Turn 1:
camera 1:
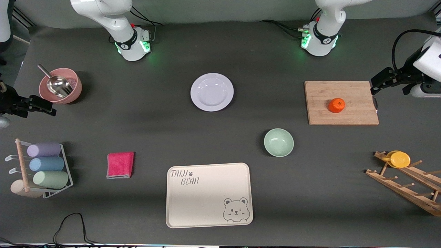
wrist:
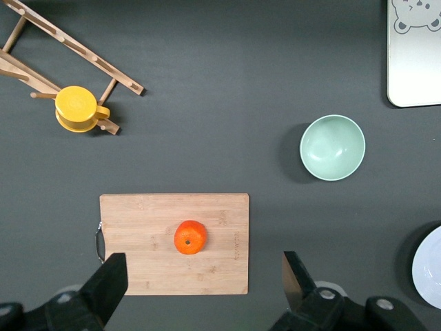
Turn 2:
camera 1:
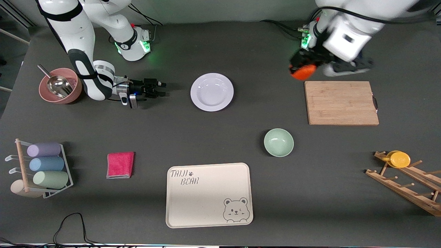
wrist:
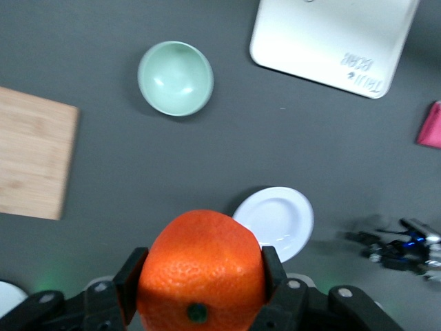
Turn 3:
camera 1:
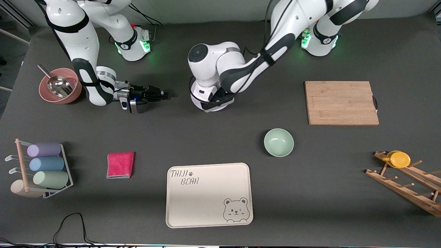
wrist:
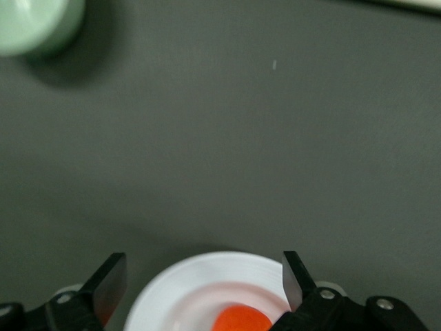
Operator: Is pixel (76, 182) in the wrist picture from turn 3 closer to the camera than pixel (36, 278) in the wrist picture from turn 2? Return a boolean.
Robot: True
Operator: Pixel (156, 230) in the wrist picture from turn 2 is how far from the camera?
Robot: 628 millimetres
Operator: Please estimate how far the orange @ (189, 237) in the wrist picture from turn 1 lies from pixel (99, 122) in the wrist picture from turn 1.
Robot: 299 millimetres
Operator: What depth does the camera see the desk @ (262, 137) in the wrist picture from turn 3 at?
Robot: 272 millimetres
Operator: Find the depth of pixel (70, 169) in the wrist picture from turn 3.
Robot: 300 millimetres
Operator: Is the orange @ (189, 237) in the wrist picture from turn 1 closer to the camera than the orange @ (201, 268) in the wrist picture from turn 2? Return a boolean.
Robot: False
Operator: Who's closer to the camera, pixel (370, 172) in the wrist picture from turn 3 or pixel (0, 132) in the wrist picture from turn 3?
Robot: Pixel (370, 172) in the wrist picture from turn 3
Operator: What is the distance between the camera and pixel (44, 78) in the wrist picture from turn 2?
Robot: 497 millimetres
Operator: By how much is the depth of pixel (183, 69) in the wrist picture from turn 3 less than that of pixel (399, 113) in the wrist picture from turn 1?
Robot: 310 millimetres
